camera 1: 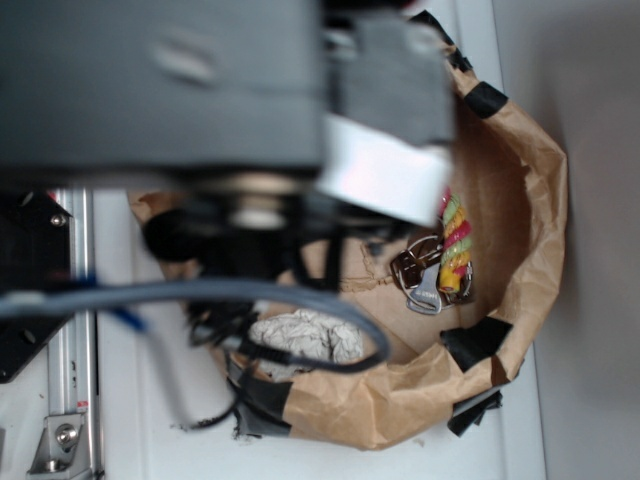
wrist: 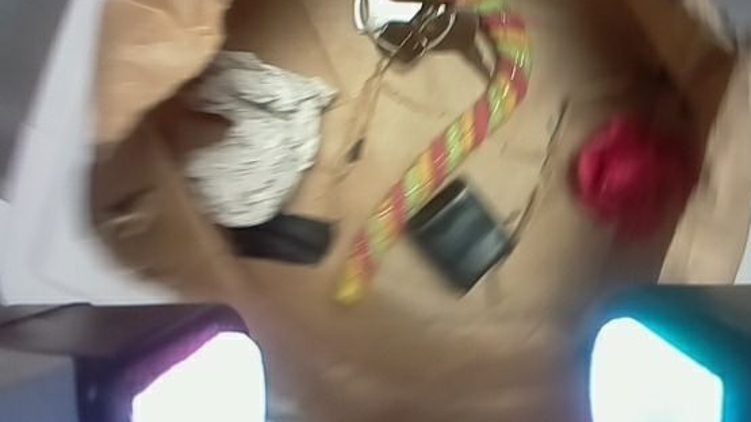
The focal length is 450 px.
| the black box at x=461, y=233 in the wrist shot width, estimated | 41 mm |
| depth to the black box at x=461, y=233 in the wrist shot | 229 mm |
